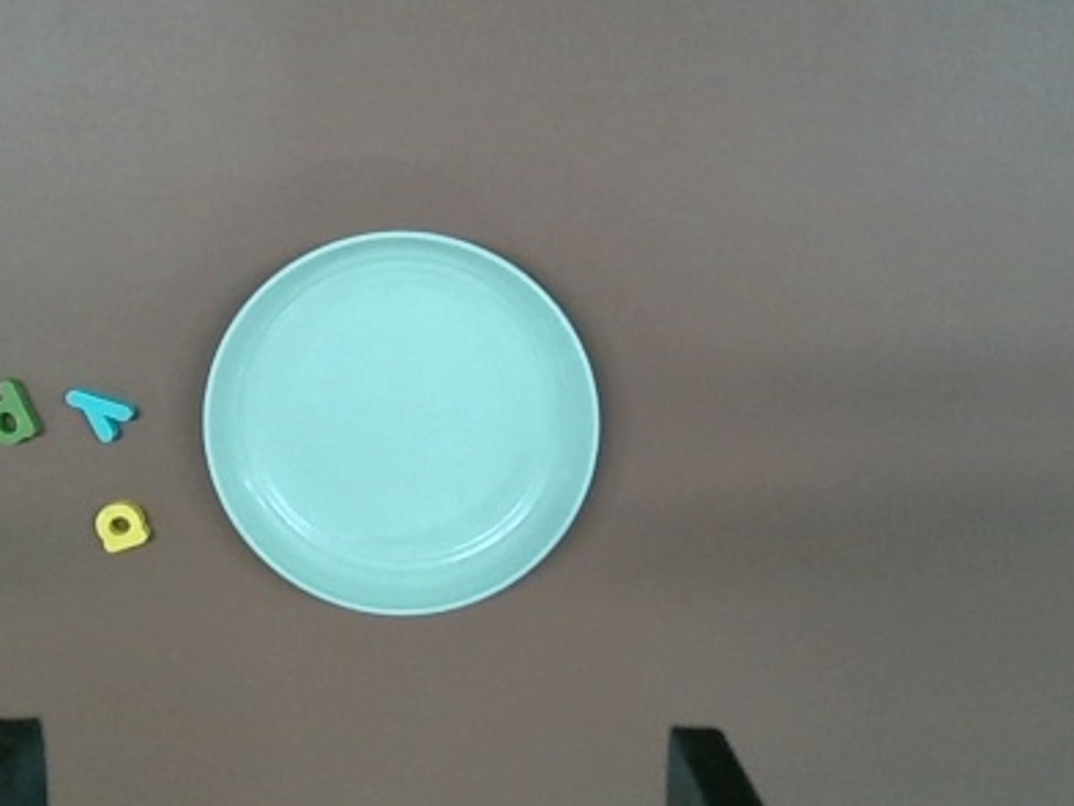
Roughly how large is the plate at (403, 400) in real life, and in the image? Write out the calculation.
True span ≈ 19.8 cm
Edge pixels: (206, 423), (599, 423)
Span in the image = 599 − 206 = 393 px
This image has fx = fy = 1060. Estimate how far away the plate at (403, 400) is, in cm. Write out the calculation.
Distance = focal length × true span / span in the image = 1060 × 19.8 / 393 = 53.4 cm
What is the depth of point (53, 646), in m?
0.586
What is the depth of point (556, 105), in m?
0.523
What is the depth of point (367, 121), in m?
0.527
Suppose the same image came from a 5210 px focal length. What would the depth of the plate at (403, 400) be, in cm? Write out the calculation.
Distance = focal length × true span / span in the image = 5210 × 19.8 / 393 = 262.5 cm
